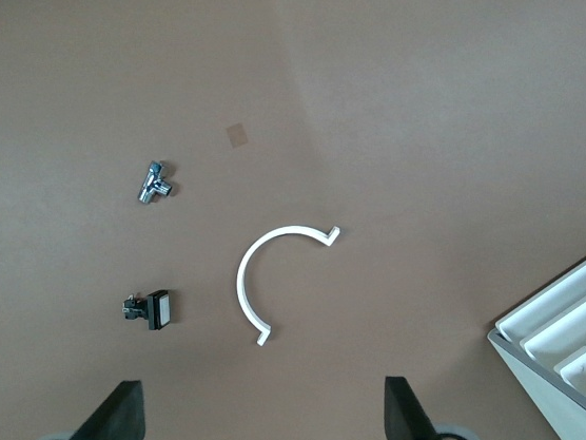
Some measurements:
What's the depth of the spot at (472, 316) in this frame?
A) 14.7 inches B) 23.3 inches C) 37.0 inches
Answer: B) 23.3 inches
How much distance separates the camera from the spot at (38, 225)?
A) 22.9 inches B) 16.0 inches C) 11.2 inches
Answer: A) 22.9 inches
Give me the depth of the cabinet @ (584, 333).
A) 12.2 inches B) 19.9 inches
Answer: B) 19.9 inches
